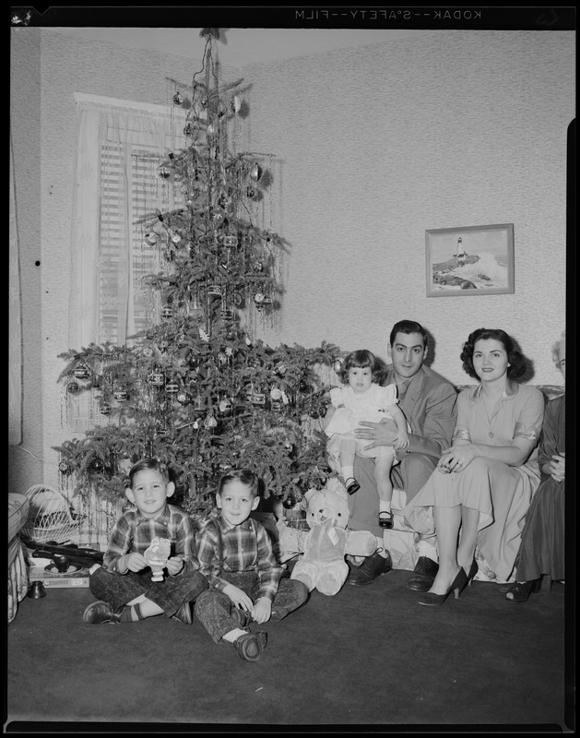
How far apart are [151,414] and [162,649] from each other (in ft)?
3.33

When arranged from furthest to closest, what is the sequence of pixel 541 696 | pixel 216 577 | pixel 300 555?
pixel 300 555 > pixel 216 577 > pixel 541 696

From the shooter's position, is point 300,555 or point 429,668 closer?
point 429,668

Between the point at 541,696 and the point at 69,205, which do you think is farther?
the point at 69,205

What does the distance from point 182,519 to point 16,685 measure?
708 mm

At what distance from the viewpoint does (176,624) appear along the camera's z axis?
2.21 m

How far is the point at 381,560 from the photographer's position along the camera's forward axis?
266 centimetres

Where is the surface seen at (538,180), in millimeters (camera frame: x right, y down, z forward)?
(980, -742, 2637)

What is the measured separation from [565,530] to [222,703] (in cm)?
95

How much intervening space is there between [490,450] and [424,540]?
46 centimetres

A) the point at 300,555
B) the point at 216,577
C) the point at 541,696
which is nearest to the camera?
the point at 541,696

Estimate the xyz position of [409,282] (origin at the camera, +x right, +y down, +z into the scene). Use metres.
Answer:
(0.55, -0.39, 3.07)

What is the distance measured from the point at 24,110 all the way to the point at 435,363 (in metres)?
2.20

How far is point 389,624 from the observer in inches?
86.0

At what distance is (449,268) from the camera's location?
9.60 feet

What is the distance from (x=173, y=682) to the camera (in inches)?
71.1

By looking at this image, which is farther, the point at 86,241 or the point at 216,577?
the point at 86,241

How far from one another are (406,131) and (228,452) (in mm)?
1651

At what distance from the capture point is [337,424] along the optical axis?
2.73 meters

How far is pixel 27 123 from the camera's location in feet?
10.1

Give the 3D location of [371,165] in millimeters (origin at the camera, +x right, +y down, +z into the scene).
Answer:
(377, -944, 3109)

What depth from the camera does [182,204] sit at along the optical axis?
3.19 m

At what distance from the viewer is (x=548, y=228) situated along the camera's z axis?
269 cm
